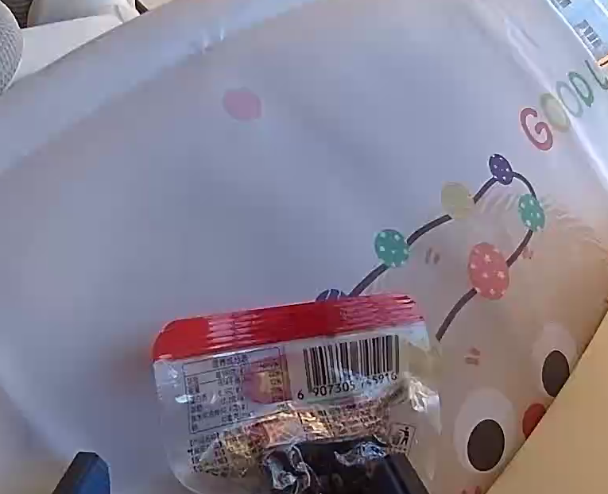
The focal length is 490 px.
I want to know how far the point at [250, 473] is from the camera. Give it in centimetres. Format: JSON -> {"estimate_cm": 10.6}
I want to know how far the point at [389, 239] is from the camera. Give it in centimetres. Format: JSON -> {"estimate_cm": 14.6}
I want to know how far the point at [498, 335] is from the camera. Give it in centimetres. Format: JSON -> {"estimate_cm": 15.2}
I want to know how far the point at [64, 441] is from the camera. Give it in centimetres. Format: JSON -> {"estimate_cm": 10.2}
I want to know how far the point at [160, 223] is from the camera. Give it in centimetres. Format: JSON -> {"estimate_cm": 12.5}
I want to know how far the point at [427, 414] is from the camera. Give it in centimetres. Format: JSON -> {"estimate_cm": 13.1}
